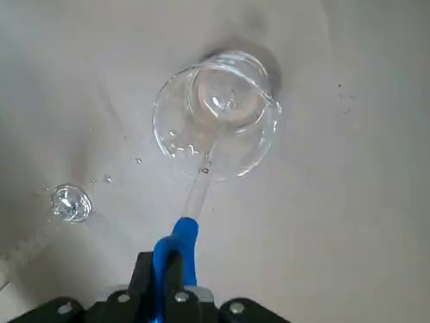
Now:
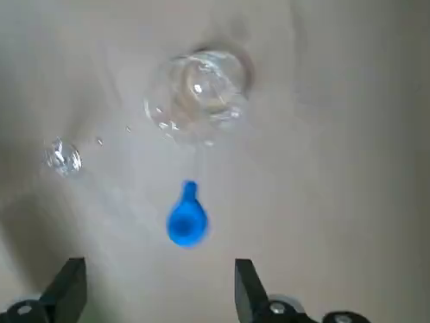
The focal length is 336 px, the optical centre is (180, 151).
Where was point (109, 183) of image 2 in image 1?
[127, 225]
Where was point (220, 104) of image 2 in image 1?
[245, 116]
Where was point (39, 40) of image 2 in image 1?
[23, 75]
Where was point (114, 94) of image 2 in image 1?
[117, 123]
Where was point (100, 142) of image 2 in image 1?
[109, 179]
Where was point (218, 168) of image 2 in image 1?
[253, 192]
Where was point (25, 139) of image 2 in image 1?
[26, 188]
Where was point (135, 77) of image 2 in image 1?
[138, 100]
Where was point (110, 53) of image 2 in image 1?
[106, 77]
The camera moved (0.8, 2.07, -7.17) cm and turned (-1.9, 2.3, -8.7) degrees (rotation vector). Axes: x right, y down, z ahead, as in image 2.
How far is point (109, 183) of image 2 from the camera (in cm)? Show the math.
Match in image 1: (127, 225)
Lens distortion: small
Corrected for the turn = (127, 225) rotated by (1.9, -2.3, 8.7) degrees = (104, 204)
Shift in y = 204 - 183 = 21 px
Pixels from centre = 204 - 151 = 53 px
Depth = (focal length * move down - pixels from centre * move ahead) / shift = (336 * 2.07 - 53 * (-7.17)) / 21 = (695.52 - (-380.01)) / 21 = 1075.53 / 21 = 51.2 cm
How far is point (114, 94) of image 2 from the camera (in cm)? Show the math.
Match in image 1: (117, 123)
Lens distortion: small
Corrected for the turn = (117, 123) rotated by (1.9, -2.3, 8.7) degrees = (109, 101)
Shift in y = 101 - 94 = 7 px, too small to triangulate
Depth: about 46.0 cm
